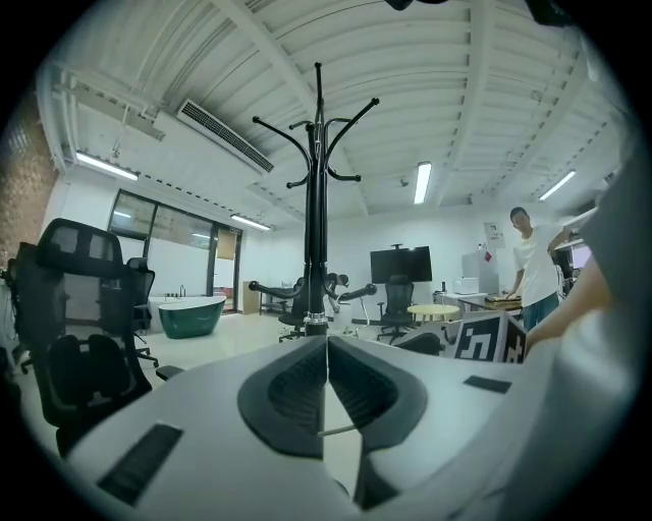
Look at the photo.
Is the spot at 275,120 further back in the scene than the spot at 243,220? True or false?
False
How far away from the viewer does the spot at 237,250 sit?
~5.58 metres
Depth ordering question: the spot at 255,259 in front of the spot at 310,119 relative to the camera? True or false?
False
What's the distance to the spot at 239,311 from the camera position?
~5.26 metres
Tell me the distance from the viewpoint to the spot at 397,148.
~2.33 metres
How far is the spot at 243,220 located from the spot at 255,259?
~2.02 metres
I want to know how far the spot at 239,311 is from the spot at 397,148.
~6.87 metres
